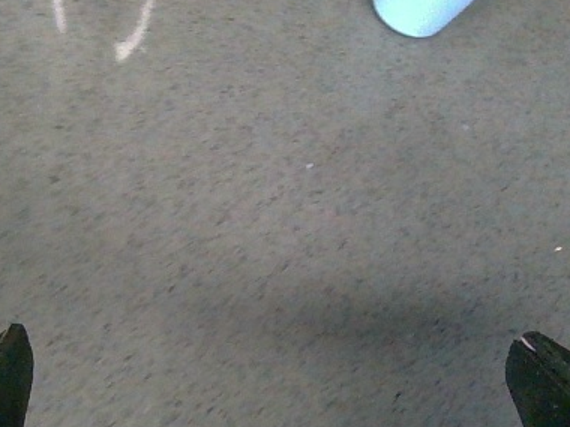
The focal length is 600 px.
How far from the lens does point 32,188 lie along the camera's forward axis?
0.985ft

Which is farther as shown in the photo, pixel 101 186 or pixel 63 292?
pixel 101 186

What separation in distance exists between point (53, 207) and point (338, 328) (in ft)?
0.536

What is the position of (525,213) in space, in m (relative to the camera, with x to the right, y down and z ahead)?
(0.151, 0.000, 0.400)

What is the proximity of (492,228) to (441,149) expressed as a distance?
0.060 m

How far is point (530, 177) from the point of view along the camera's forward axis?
416 mm

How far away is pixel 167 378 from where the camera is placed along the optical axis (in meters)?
0.282

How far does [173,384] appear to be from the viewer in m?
0.282

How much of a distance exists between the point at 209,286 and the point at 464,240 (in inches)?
6.39

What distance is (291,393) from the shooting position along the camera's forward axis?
0.299 m

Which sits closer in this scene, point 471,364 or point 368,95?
point 471,364

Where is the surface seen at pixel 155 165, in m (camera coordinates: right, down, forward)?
(-0.073, -0.027, 0.329)

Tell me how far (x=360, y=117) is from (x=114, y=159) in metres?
0.161

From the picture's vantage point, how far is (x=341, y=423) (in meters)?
0.300

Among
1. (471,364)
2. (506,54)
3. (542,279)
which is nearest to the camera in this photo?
(471,364)

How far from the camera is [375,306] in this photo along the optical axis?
1.106ft

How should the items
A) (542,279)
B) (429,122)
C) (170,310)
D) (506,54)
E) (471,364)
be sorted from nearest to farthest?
(170,310) < (471,364) < (542,279) < (429,122) < (506,54)

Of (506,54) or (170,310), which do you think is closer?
(170,310)

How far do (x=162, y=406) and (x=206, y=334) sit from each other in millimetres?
42

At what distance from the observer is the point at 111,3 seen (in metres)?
0.368

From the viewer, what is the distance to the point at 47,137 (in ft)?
1.034

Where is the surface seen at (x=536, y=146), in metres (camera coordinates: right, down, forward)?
(0.170, -0.046, 0.431)

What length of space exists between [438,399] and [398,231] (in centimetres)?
9.7
